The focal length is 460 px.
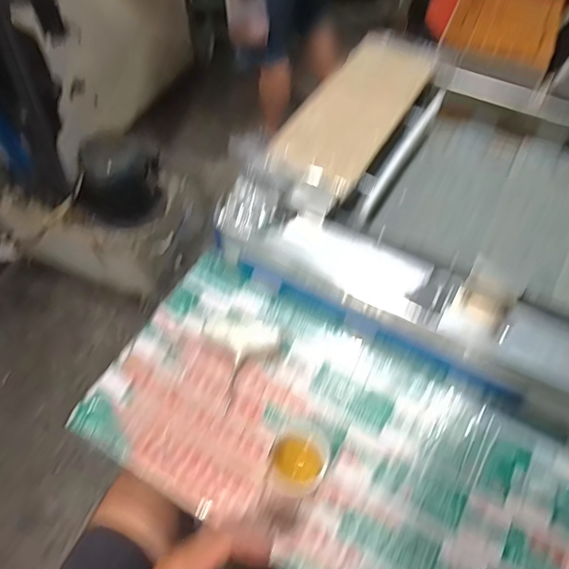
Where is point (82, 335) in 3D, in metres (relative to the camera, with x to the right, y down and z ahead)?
(-0.642, 0.162, 1.470)

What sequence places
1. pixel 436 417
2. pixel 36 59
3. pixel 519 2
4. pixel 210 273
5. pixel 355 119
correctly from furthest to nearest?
pixel 519 2
pixel 36 59
pixel 355 119
pixel 210 273
pixel 436 417

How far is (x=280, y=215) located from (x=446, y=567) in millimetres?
491

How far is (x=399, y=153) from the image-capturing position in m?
0.777

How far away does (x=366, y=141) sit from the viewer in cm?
78.8

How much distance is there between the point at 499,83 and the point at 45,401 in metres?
1.412

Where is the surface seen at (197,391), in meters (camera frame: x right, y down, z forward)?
(-0.118, 0.145, 0.627)

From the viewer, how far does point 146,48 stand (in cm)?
177.0

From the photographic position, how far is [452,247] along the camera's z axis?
74.2 cm

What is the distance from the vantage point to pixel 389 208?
791 millimetres

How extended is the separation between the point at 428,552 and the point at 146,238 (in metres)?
1.106

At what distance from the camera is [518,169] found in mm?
826

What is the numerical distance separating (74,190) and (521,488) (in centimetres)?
127.8

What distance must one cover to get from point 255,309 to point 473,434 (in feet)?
1.113

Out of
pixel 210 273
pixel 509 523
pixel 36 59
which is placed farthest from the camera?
pixel 36 59

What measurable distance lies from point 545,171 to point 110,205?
104.2 centimetres

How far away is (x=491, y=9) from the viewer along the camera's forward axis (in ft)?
4.191

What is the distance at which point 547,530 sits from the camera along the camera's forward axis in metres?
0.533

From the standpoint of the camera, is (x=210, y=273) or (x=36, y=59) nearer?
(x=210, y=273)

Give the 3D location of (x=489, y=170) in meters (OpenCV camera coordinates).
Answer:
(0.368, -0.205, 0.833)

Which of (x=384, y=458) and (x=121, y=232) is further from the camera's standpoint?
(x=121, y=232)

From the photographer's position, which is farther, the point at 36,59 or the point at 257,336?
the point at 36,59

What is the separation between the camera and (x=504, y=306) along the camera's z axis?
579 mm
